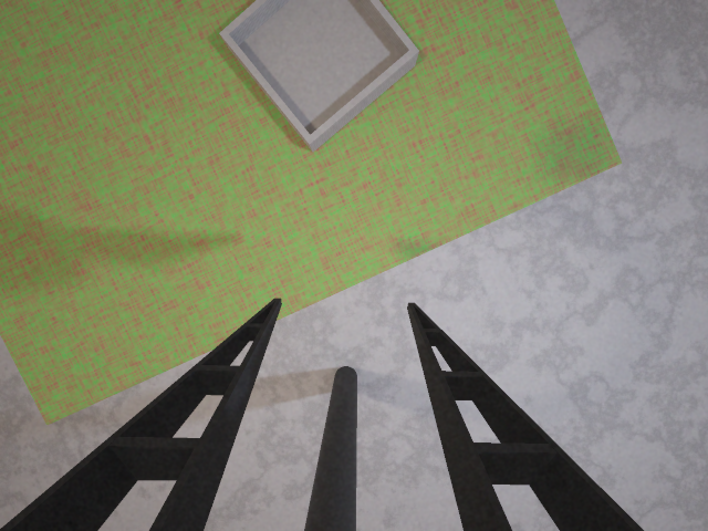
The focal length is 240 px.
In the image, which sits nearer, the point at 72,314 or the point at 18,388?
the point at 72,314

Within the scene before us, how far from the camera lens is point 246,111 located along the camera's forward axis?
254 mm

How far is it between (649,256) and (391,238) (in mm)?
1259

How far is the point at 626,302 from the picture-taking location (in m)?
0.924

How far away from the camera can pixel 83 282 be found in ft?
0.871

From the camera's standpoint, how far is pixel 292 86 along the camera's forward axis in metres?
0.249

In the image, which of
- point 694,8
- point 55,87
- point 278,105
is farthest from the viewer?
point 694,8

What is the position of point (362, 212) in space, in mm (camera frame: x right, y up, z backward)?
(9, 55, -257)

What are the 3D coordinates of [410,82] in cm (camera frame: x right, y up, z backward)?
(5.9, 18.8, -25.0)

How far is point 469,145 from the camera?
25.2 cm

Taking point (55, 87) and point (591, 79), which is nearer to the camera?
point (55, 87)

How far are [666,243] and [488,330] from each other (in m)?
0.732

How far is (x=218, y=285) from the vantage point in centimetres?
26.3

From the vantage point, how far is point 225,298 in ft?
0.864

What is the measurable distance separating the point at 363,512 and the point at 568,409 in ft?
2.972

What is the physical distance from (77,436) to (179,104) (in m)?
1.471

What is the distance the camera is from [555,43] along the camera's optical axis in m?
0.246
